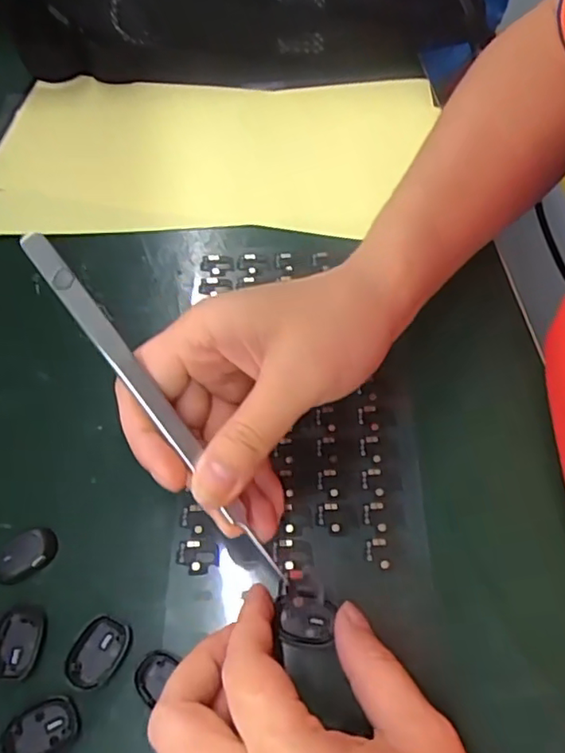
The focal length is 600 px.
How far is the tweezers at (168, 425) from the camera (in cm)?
22.7
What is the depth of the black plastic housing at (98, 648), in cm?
24.3
